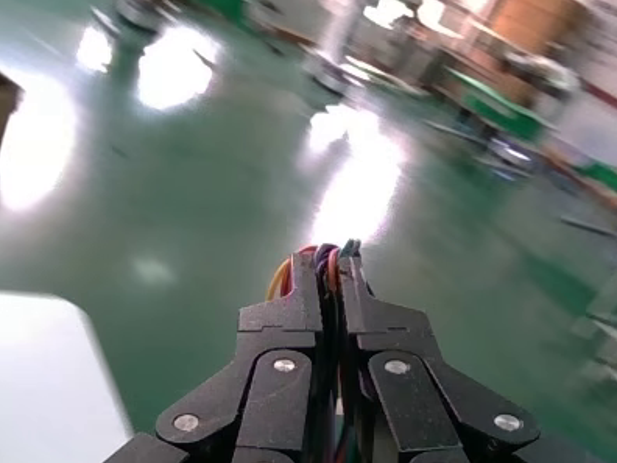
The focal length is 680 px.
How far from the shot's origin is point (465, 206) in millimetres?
5826

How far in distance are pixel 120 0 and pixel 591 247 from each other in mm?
5039

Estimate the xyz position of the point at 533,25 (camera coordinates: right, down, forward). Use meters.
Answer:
(2.403, -2.194, 7.518)

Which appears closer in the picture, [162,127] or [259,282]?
[259,282]

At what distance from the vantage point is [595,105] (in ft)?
22.836

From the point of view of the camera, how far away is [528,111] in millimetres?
7292

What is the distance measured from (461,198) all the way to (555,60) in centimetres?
234.3

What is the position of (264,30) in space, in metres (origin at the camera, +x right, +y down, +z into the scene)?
(-0.526, -2.328, 8.041)

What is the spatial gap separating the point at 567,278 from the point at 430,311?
209.2 cm

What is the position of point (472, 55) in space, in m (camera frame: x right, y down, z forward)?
(1.824, -1.955, 7.794)

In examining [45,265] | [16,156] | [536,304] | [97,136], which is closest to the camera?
[45,265]

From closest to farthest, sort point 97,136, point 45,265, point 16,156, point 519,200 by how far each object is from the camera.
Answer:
point 45,265 < point 16,156 < point 97,136 < point 519,200

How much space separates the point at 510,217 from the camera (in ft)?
20.362

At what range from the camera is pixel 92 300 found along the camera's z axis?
254.9cm

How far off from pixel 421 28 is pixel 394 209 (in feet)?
11.563

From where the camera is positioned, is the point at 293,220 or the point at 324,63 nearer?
the point at 293,220

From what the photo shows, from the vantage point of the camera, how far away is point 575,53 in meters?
7.173

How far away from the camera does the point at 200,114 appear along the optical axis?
487.0 centimetres

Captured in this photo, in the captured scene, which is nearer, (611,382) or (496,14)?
(611,382)

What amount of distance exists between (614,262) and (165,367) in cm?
521.4

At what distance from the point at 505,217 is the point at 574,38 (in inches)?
92.81

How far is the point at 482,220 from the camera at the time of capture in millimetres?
5692

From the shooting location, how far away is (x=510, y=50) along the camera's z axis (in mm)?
7534
